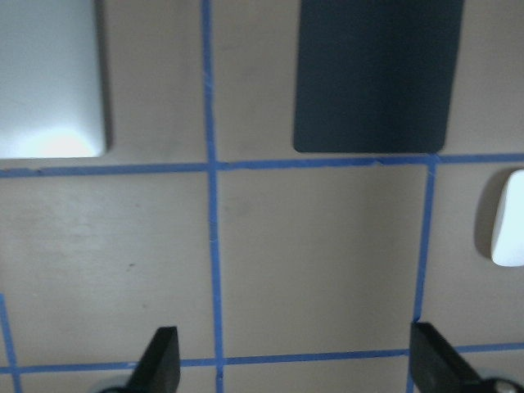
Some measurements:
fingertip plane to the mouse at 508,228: 10 in
